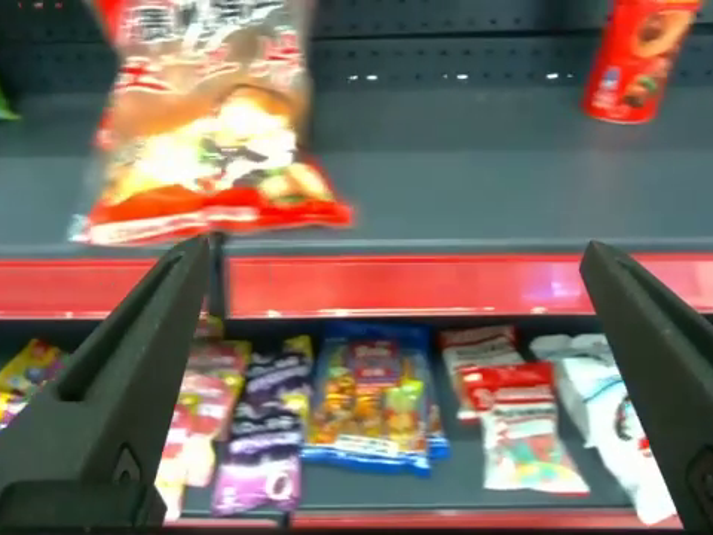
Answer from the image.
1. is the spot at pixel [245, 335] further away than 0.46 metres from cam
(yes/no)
Yes
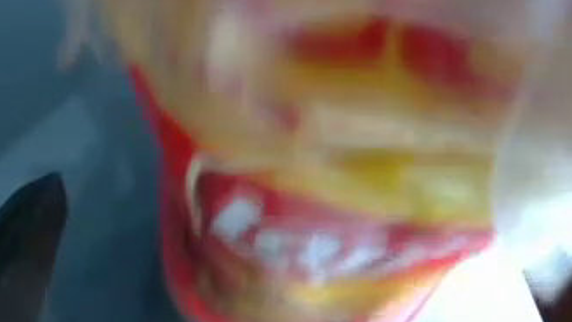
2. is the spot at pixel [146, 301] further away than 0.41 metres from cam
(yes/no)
No
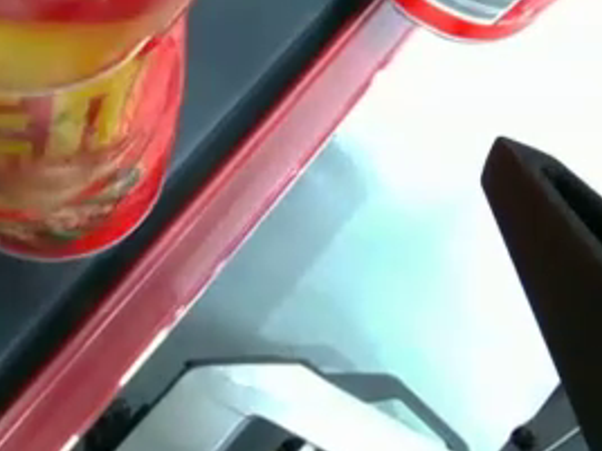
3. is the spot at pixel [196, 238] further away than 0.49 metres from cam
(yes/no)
No
